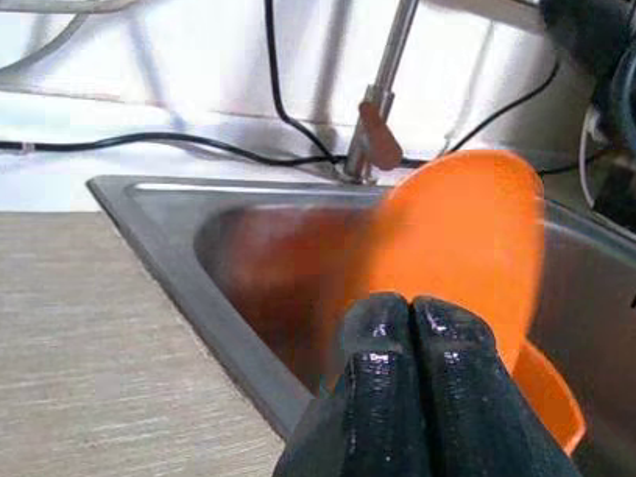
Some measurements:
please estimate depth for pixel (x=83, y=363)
Roughly 25.8 cm from the viewpoint.

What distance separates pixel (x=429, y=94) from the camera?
70.5 cm.

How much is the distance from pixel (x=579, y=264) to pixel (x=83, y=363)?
roughly 55.0 cm

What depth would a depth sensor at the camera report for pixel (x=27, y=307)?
28.9 cm, roughly.

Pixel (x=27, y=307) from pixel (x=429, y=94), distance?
Just about 52.4 cm.

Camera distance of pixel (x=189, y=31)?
The depth is 52.9 cm.

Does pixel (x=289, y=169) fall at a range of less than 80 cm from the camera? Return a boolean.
true

